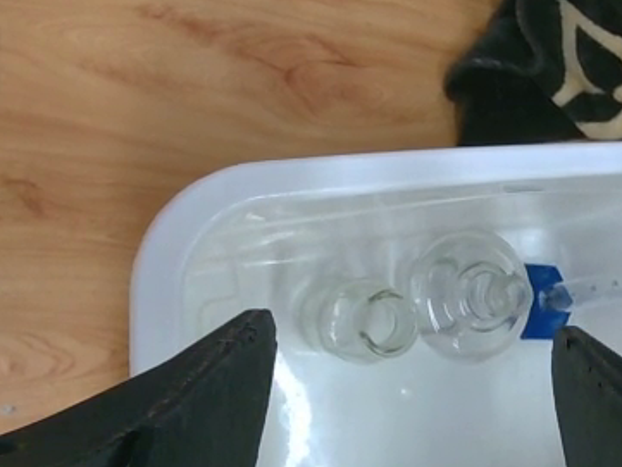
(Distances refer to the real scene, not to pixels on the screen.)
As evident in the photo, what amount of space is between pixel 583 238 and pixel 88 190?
0.304 m

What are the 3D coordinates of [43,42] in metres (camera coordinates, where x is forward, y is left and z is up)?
(0.377, 0.138, 0.100)

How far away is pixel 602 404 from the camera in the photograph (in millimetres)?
103

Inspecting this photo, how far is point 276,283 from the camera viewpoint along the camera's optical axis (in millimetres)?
398

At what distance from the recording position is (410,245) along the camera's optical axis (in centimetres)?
39.9

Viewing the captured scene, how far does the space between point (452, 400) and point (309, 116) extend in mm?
201

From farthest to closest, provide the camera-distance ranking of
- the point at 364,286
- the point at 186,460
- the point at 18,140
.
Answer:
the point at 18,140 > the point at 364,286 > the point at 186,460

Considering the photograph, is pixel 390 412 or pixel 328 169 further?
pixel 390 412

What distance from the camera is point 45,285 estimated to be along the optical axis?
0.366 m

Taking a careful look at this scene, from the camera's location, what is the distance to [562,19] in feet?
1.400

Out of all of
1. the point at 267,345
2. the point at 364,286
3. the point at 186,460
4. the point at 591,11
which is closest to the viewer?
the point at 186,460

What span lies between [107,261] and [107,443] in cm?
30.7

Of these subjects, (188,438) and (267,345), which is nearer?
(188,438)

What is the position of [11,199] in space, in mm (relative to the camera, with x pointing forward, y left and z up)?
(365, 149, 17)

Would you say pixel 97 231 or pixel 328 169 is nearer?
pixel 328 169

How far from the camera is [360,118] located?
42.8cm

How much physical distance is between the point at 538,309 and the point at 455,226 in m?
0.088

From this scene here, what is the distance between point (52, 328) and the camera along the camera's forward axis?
36.4 cm

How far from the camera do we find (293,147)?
41.3 cm

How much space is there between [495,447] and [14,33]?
1.220 feet

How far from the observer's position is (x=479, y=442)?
42.9cm

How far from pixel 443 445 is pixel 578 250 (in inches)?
6.29

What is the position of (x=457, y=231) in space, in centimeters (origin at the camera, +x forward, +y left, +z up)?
(38.8, -8.6, 0.1)
